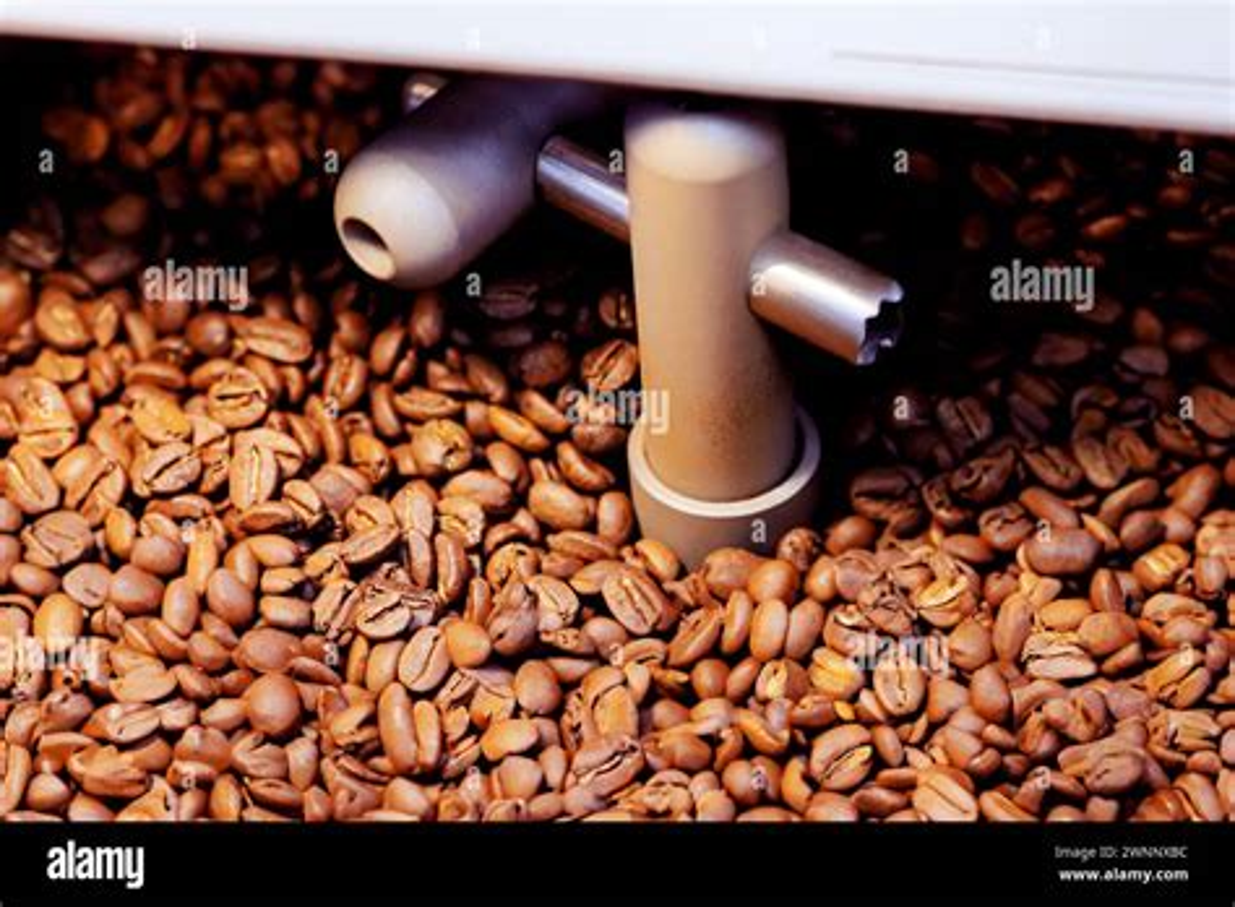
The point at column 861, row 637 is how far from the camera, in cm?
50.5 cm
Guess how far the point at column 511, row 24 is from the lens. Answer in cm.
47.6 cm
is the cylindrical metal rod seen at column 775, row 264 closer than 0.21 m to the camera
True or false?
false
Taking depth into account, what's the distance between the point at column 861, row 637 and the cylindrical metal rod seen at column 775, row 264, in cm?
6.7 cm
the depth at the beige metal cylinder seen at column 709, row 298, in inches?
19.5 in
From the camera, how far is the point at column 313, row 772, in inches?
19.4 in
